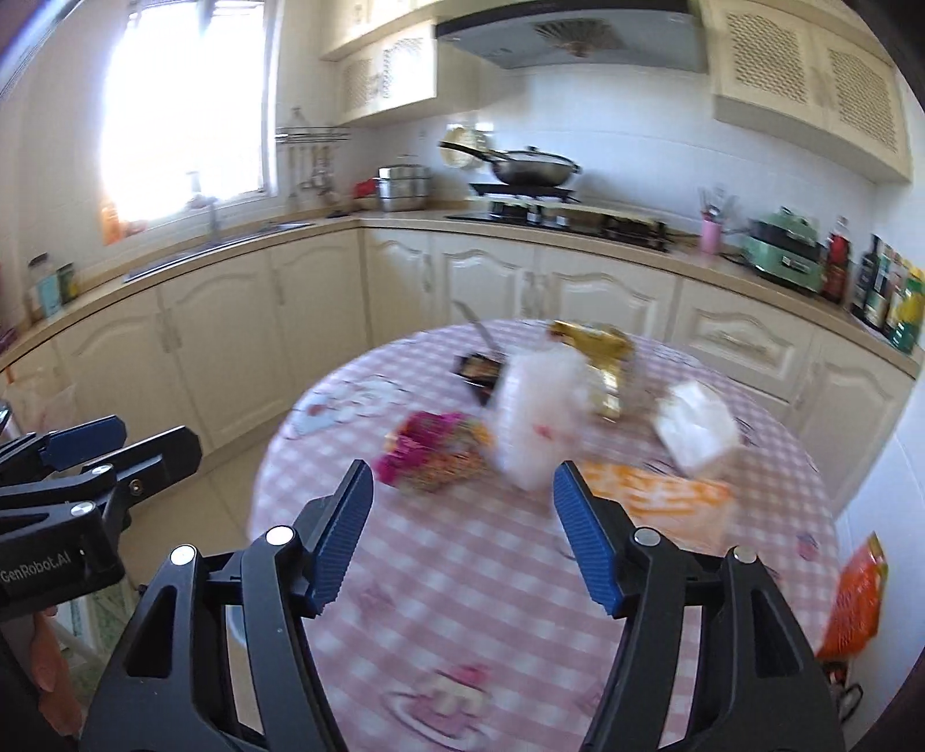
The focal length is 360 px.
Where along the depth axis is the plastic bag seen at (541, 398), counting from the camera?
About 24.9 cm.

